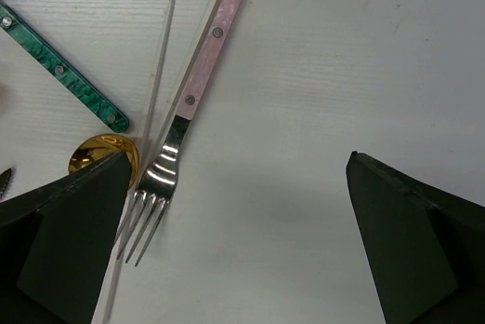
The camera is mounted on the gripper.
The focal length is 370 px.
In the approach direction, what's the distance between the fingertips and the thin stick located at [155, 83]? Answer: Projected onto the approach axis, the distance from the fingertips to the thin stick located at [155, 83] comes to 9.0 cm.
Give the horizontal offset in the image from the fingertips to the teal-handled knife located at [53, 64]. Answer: The horizontal offset in the image from the tool tip to the teal-handled knife located at [53, 64] is 12.0 cm left.
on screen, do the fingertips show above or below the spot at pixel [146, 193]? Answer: In the image, the fingertips are above the spot at pixel [146, 193].
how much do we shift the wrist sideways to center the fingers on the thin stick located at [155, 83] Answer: Laterally, the thin stick located at [155, 83] lies away from the gripper tips by 5.4 cm left.
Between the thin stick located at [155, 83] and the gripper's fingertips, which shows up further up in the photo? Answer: The thin stick located at [155, 83] is further up in the photo.
